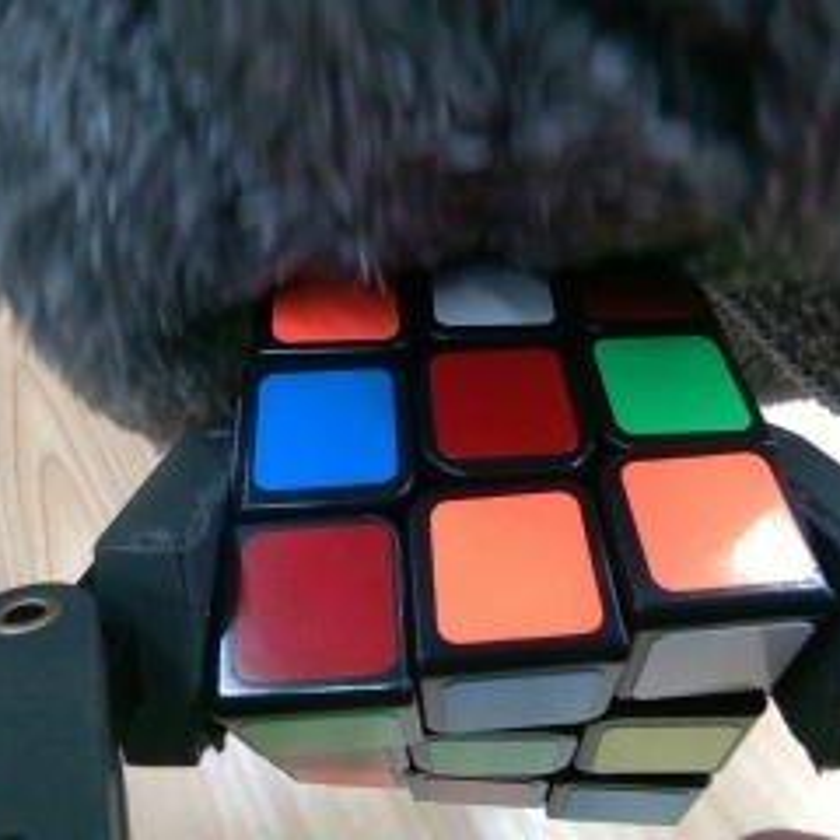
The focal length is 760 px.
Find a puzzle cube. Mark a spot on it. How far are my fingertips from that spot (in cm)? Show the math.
Where the fingertips would meet: pixel (481, 464), depth ≈ 11.2 cm
Puzzle cube: pixel (505, 526), depth ≈ 7.6 cm
Ahead = object depth - fingertip depth = 7.6 - 11.2 = -3.6 cm
Right of the fingertips ≈ 0.0 cm
Down from the fingertips ≈ 0.4 cm
Distance = √(ahead² + right² + down²) = √((-3.6)² + 0.0² + 0.4²) = 3.6 cm
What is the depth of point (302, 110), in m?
0.080
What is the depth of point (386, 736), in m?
0.075
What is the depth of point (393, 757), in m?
0.082
